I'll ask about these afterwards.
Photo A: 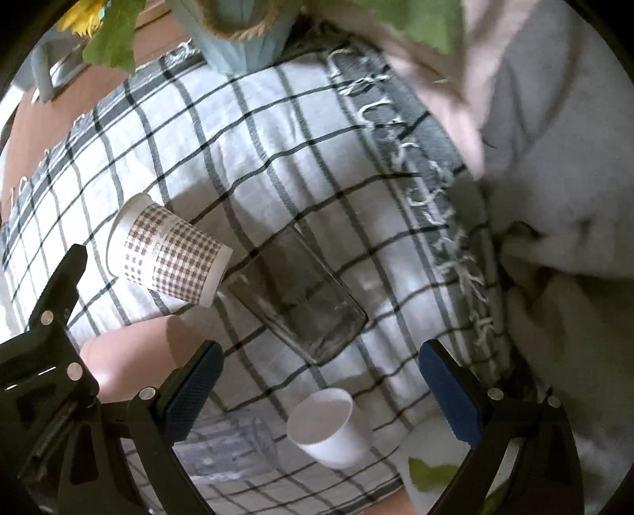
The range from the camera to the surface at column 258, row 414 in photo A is 21.7 cm.
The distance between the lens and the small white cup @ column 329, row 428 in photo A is 17.2 cm.
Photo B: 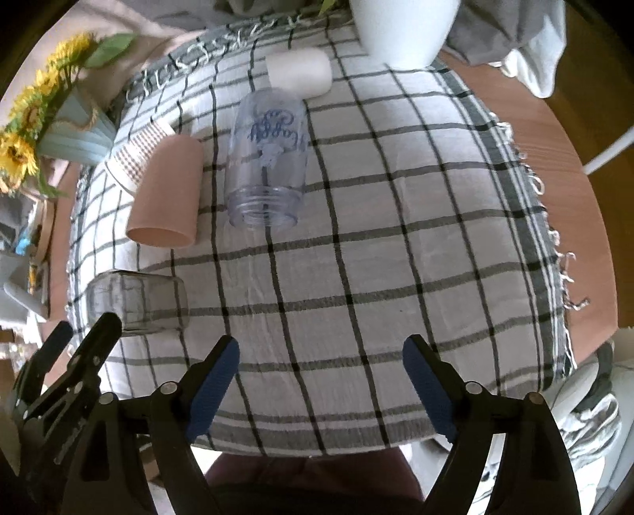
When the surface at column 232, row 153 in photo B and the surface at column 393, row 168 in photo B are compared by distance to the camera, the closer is the surface at column 232, row 153 in photo B.
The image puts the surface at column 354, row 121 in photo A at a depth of 22.3 cm.
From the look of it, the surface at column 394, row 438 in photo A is 24.8 cm from the camera.
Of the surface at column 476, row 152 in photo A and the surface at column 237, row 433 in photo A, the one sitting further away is the surface at column 476, row 152 in photo A.
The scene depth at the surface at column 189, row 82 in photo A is 18.7 cm.
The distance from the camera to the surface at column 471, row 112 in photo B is 20.5 cm.
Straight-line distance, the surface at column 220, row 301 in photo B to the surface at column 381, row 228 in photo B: 16.3 cm.
